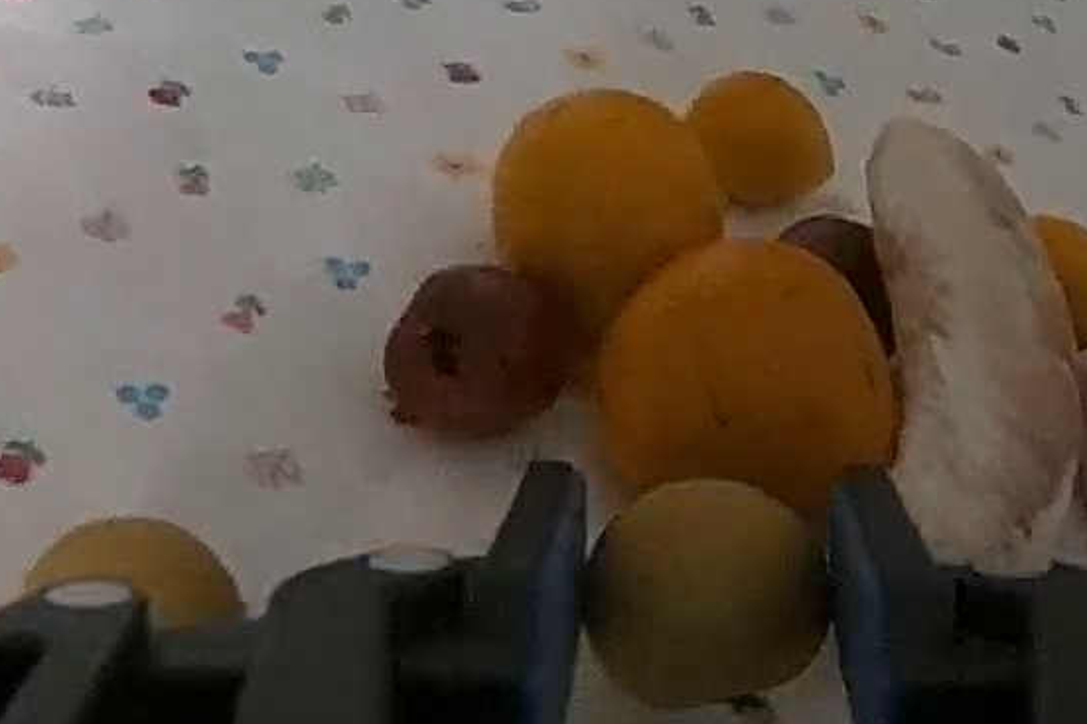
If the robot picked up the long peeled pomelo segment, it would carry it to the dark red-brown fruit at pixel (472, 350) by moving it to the left in the frame.
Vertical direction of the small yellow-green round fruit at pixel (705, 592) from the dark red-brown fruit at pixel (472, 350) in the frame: down
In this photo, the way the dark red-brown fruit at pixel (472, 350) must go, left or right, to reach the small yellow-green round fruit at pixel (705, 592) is right.
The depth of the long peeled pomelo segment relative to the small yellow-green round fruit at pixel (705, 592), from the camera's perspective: farther.
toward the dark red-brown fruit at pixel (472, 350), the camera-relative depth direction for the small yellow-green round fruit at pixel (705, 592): farther
